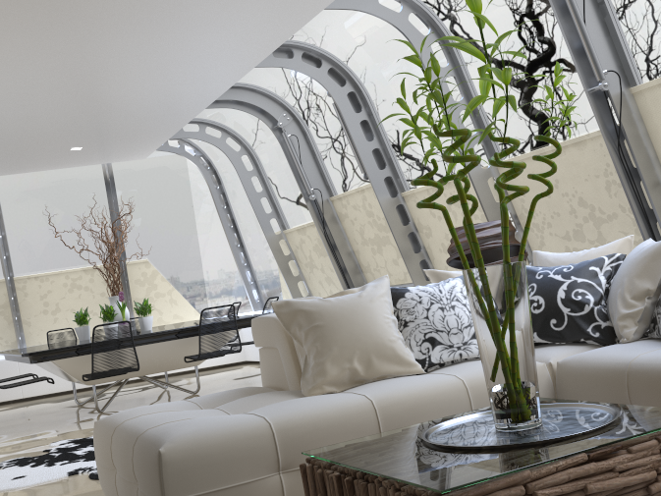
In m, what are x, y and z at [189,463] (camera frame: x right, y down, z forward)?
(-0.52, 0.80, 3.23)

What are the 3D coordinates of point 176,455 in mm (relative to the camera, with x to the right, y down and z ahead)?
(-571, 767, 3224)

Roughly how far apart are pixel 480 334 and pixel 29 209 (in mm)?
10526

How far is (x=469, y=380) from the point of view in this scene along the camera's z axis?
12.5 ft

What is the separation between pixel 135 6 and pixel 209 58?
4.81 ft

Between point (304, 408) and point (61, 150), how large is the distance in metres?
7.16

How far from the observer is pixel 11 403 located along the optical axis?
39.7ft

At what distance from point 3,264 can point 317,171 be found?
16.2ft

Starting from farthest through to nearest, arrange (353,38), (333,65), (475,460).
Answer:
(333,65) > (353,38) > (475,460)

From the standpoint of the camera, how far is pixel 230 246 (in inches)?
497

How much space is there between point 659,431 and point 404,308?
1923 mm

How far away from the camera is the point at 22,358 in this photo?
28.3 ft

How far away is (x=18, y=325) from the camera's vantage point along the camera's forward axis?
12361mm

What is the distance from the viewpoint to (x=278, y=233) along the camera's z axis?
11.4 m

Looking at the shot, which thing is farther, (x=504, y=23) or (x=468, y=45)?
(x=504, y=23)

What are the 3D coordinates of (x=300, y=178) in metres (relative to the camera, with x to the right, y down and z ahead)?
(-0.34, -0.78, 9.78)

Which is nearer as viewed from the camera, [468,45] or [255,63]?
[468,45]

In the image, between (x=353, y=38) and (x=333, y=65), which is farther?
(x=333, y=65)

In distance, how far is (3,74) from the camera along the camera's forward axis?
6.62 metres

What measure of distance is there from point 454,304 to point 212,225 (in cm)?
884

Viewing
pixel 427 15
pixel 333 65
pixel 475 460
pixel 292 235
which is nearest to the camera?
pixel 475 460

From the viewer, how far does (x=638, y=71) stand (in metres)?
5.60

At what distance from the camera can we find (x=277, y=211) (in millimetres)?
11274
